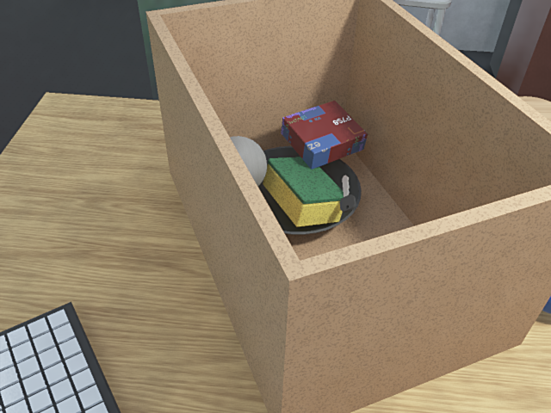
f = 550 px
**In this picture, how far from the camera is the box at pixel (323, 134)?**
0.644 metres.

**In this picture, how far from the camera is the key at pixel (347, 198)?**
0.598 metres.

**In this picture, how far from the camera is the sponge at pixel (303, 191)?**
0.595 metres.

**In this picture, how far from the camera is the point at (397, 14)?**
0.579 metres.

